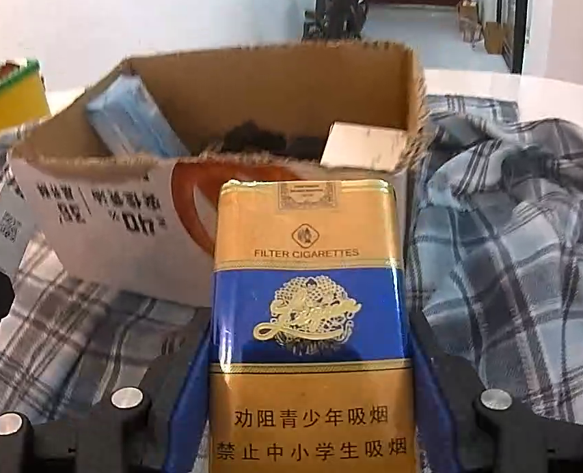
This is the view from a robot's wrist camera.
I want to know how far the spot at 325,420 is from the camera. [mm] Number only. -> 93
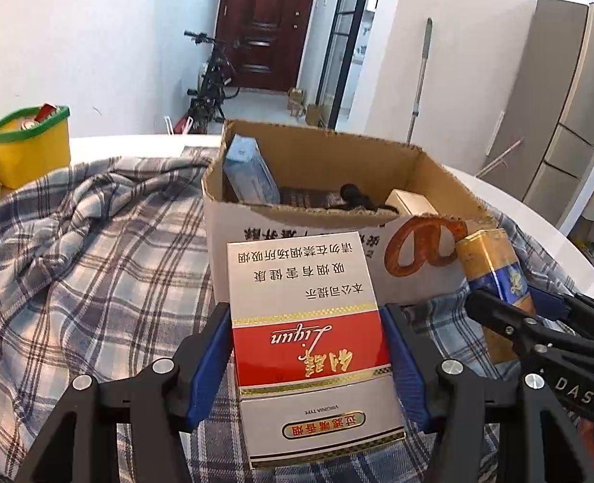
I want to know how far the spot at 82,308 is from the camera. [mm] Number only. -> 180
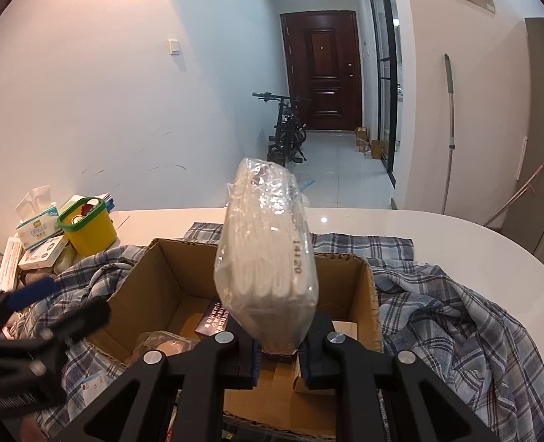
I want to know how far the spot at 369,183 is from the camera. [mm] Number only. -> 2069
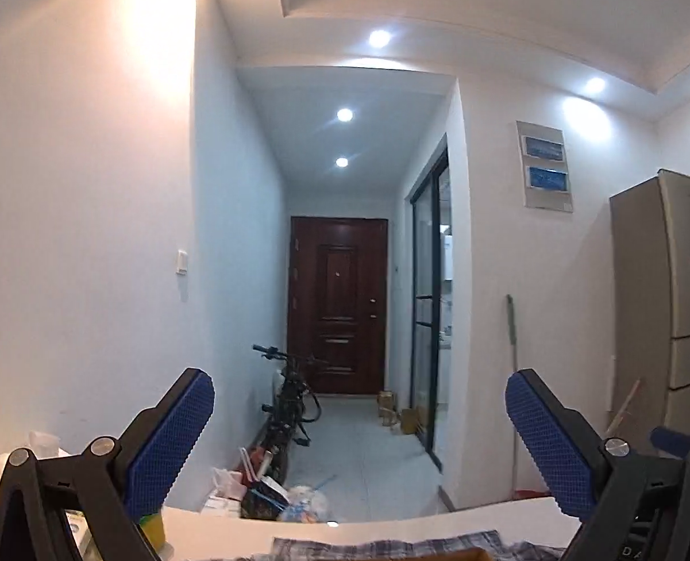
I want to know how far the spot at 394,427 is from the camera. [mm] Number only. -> 3064
